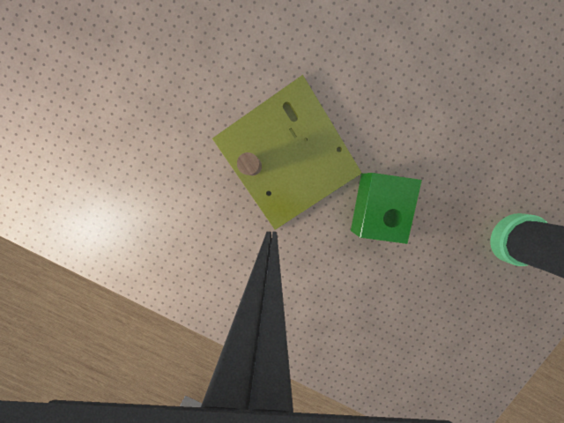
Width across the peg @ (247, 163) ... 30 millimeters
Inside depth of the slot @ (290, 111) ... 11 millimeters
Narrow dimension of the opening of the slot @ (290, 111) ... 13 millimeters
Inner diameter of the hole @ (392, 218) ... 29 millimeters
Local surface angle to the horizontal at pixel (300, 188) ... 0 degrees
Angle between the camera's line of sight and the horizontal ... 82 degrees
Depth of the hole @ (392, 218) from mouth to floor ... 20 millimeters
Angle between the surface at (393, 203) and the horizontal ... 0 degrees
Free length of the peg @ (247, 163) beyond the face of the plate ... 54 millimeters
